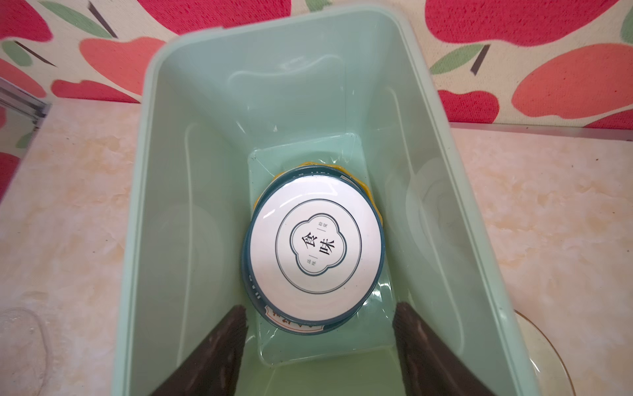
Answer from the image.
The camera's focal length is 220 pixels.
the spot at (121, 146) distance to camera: 41.6 centimetres.
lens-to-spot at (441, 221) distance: 17.5 centimetres.
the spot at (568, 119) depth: 37.9 centimetres.
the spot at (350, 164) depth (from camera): 37.3 centimetres.
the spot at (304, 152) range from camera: 38.5 centimetres.
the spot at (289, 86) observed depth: 28.1 centimetres.
